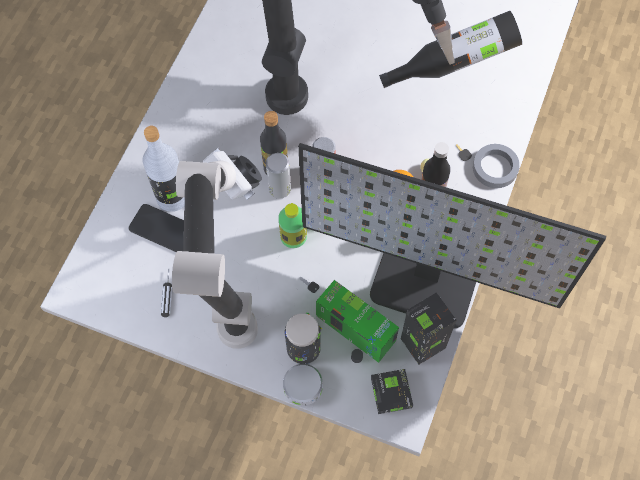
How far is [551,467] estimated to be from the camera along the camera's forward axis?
2.678m

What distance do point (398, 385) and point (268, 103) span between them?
0.770 meters

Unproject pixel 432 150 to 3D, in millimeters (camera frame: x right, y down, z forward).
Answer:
(272, -216, 2271)

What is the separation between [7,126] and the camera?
3.148 m

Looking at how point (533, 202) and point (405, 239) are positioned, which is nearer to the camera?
point (405, 239)

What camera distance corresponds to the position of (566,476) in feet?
8.752

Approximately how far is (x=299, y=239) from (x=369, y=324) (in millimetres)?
274

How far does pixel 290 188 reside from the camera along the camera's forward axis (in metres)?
2.210

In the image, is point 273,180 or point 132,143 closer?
point 273,180

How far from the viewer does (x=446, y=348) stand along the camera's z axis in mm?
2067

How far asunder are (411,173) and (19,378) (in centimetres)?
136.3

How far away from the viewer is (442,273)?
2.129m

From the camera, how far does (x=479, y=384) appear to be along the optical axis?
9.115 ft

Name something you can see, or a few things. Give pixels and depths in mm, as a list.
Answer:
- bottle (292,226): 2072 mm
- box (356,321): 1993 mm

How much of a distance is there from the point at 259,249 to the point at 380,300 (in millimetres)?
304

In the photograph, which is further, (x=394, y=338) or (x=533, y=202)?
(x=533, y=202)

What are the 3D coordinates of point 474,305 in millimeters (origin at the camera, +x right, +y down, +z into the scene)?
(473, 201, 2880)

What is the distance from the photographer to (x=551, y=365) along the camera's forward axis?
2801 millimetres
